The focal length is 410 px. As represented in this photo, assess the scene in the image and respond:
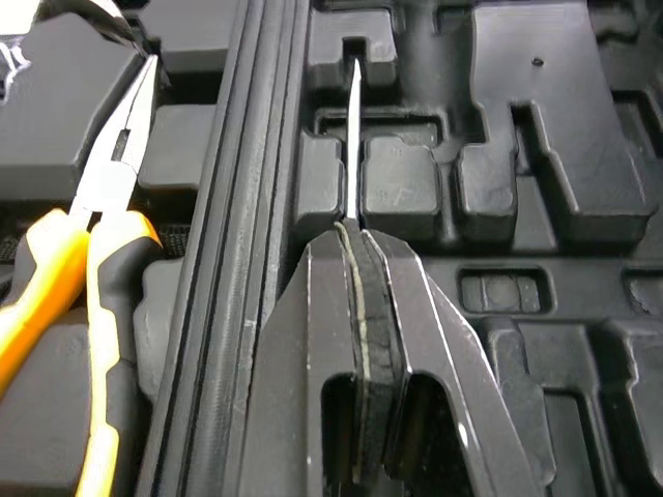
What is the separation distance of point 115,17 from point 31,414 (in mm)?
135

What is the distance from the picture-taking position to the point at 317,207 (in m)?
0.112

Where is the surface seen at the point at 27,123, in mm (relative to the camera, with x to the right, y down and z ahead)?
(-97, -40, 129)

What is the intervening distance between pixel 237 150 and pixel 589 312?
0.347ft

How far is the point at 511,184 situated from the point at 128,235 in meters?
0.104

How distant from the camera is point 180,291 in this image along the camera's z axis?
98 millimetres

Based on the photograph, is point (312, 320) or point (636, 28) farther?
point (636, 28)

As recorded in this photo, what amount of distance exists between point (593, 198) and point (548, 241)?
0.051 feet

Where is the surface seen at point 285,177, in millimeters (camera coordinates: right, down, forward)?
(-13, -19, 111)

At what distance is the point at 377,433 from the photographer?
6.1 cm

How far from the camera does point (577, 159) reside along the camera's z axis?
0.112 meters

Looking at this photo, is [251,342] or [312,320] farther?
[251,342]

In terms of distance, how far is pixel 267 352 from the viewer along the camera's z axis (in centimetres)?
6.1

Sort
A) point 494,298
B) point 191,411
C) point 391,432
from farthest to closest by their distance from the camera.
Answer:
point 494,298 → point 191,411 → point 391,432

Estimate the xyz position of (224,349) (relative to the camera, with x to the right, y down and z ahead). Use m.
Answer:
(-0.024, 0.023, 0.092)

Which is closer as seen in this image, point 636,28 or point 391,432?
point 391,432

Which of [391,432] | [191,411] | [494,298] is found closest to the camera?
[391,432]

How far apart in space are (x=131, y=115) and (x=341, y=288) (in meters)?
0.104

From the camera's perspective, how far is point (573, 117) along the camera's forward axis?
11.8 cm

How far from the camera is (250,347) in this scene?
9.2 cm

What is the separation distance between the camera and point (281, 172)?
112 millimetres

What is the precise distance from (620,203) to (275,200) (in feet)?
0.297

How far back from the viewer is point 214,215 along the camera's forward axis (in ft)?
0.351
